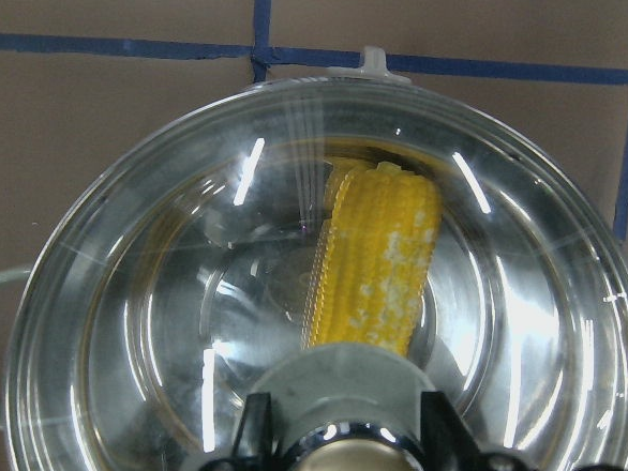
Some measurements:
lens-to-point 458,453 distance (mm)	119
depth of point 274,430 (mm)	144
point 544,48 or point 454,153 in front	point 454,153
